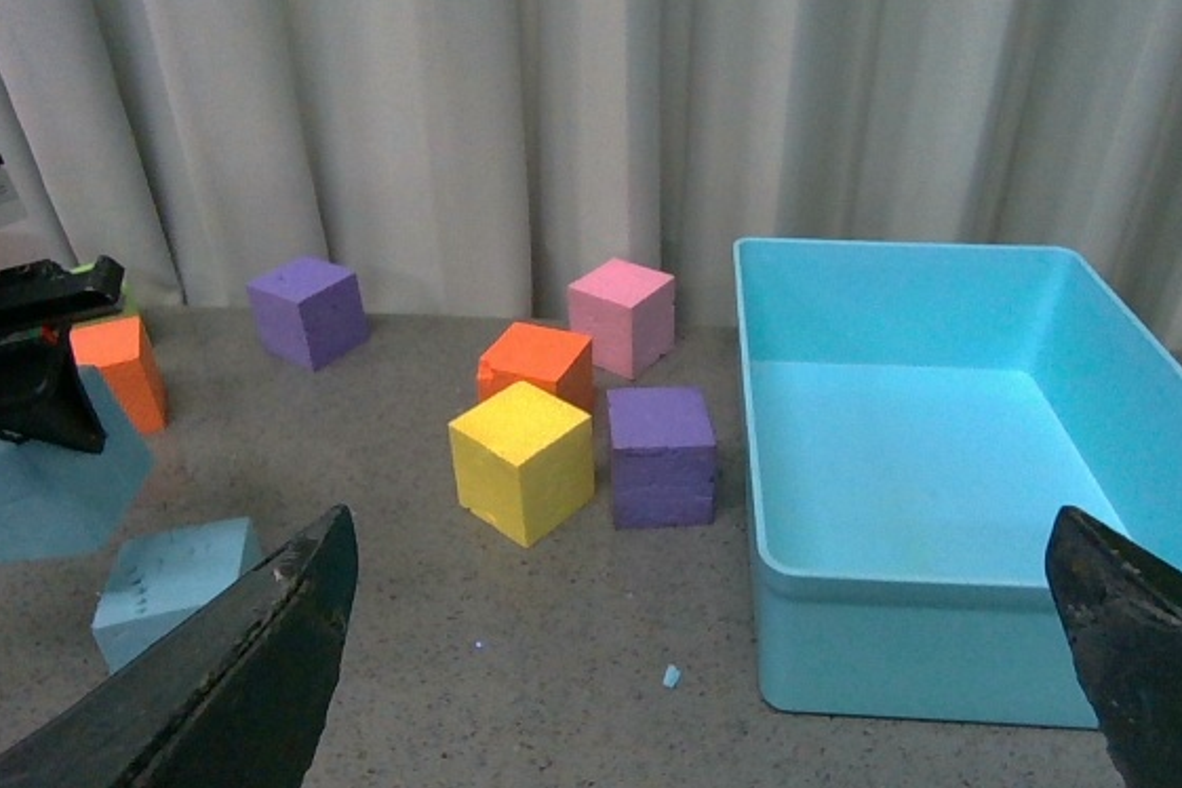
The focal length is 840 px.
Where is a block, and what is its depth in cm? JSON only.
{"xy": [523, 466], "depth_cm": 45.3}
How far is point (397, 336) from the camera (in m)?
0.695
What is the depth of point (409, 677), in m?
0.407
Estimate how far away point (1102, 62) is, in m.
0.614
